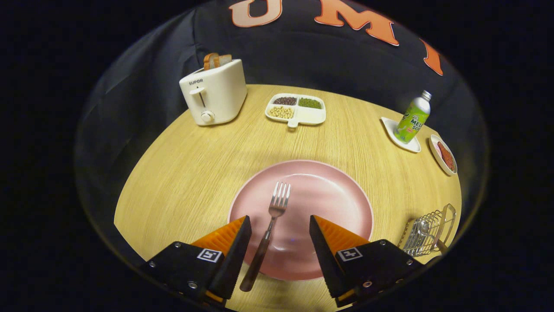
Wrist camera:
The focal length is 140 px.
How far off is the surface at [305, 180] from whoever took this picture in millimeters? about 229 mm
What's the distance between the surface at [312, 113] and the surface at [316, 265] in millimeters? about 381 mm
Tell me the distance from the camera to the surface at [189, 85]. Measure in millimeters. about 216 mm
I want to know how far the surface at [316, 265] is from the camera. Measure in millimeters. about 139 mm
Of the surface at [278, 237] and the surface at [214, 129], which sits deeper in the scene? the surface at [214, 129]
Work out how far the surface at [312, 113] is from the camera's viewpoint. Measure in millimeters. about 354 mm
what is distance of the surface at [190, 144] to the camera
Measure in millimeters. about 304 mm
